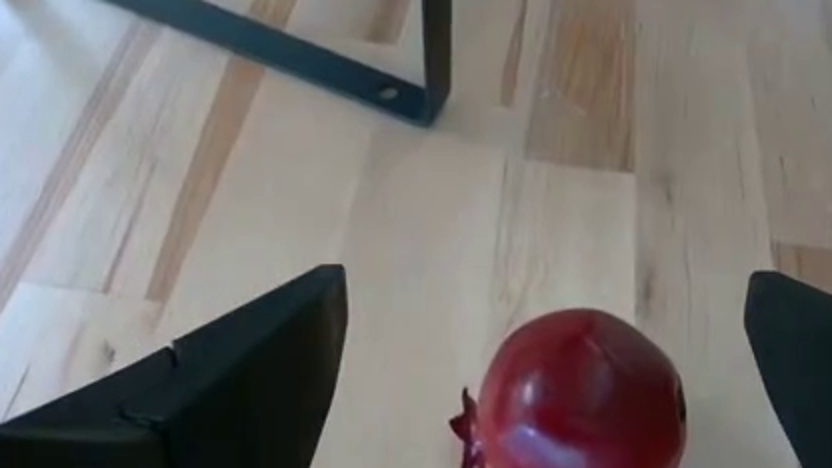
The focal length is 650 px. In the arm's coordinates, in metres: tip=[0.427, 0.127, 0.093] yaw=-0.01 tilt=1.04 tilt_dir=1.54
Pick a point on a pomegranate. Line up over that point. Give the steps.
Pomegranate: at (581, 417)
Spot straight below the gripper: (537, 394)
Error right in the picture ≈ 0.009 m
Error up in the picture ≈ -0.005 m
Picture right, in the arm's axes = (cos(yaw), sin(yaw)) = (cos(-0.01), sin(-0.01)) = (1.000, -0.010)
Picture up, in the arm's axes = (-sin(yaw), cos(yaw)) = (0.010, 1.000)
Move = error right × picture right + error up × picture up = 0.009 × (1.000, -0.010) + (-0.005) × (0.010, 1.000) = (0.009, -0.005) m
Goal = tip + move = (0.427, 0.127) + (0.009, -0.005) = (0.436, 0.122) m
Length of the move = √(0.009² + (-0.005)²) = 0.010 m
Lined up before the move (within 0.02 m)? 0.010 < 0.02, so yes
